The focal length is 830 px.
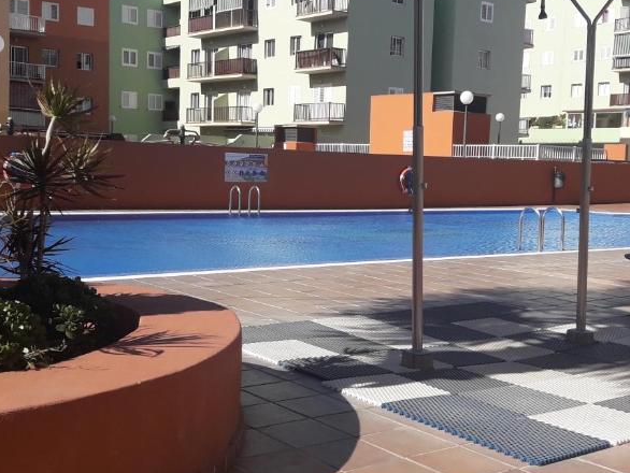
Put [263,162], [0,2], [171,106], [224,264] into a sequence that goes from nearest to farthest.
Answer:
[224,264], [263,162], [0,2], [171,106]

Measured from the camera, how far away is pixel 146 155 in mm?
20506

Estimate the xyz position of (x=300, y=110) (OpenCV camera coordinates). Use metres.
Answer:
(-0.74, -6.46, 42.02)

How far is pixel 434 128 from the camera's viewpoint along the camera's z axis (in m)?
29.5

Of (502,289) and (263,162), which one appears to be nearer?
(502,289)

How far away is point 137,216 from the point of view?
19.0 meters

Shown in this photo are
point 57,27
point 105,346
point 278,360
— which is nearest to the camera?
point 105,346

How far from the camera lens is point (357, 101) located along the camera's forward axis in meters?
40.5

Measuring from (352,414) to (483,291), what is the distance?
5.18m

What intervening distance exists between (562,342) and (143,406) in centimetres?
477

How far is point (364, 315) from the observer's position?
323 inches

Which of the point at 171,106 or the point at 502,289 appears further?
the point at 171,106

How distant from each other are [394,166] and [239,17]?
22.7 metres

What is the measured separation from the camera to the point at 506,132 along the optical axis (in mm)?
44125

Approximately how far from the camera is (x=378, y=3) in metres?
40.8

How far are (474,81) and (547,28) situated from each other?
1460 cm

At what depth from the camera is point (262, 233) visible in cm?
1817

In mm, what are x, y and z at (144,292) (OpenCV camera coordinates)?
(-1127, 372, 5498)

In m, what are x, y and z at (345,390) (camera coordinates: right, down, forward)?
(0.20, 1.02, 5.53)

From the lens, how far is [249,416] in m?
4.98

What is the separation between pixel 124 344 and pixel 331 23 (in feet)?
127

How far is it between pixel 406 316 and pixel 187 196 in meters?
13.8

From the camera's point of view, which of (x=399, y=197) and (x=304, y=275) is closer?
(x=304, y=275)
